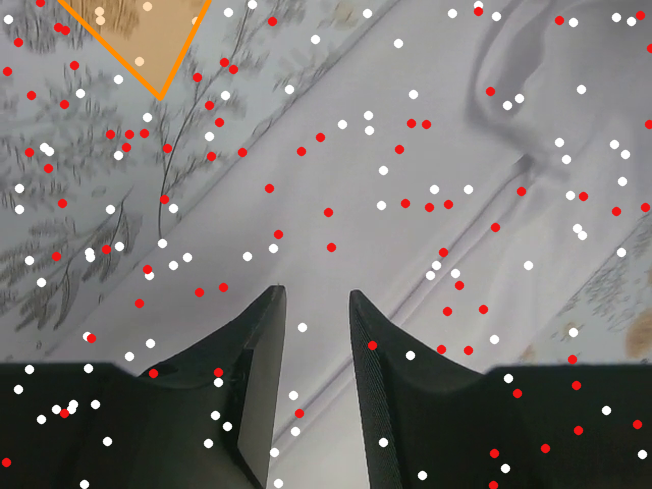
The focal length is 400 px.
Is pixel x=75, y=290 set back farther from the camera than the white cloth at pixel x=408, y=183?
No.
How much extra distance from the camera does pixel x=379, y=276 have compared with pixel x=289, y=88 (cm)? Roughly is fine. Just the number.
4
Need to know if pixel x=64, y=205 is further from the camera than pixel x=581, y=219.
No.
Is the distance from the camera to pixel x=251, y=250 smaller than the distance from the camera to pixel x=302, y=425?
Yes.
